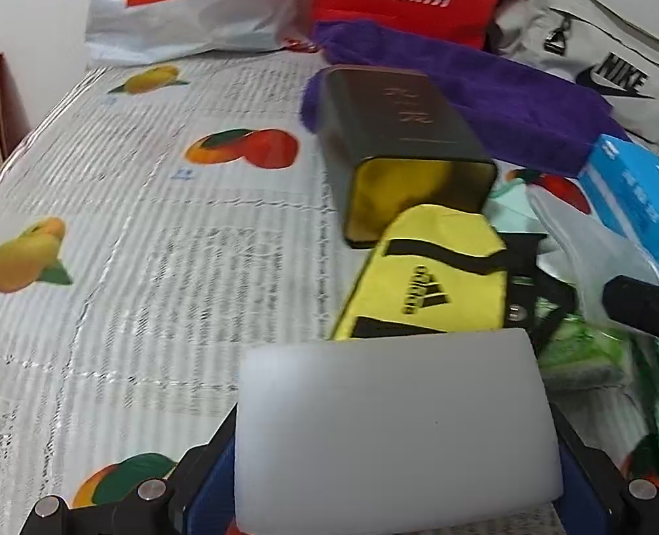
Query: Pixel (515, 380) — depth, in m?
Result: The depth is 0.093 m.
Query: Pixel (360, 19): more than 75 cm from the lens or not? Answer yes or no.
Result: No
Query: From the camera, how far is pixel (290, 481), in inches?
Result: About 3.3 in.
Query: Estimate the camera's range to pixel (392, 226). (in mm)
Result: I'd say 207 mm.
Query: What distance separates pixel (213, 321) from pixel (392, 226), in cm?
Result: About 10.1 cm, straight-line.
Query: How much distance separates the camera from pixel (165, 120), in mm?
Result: It's roughly 308 mm from the lens.
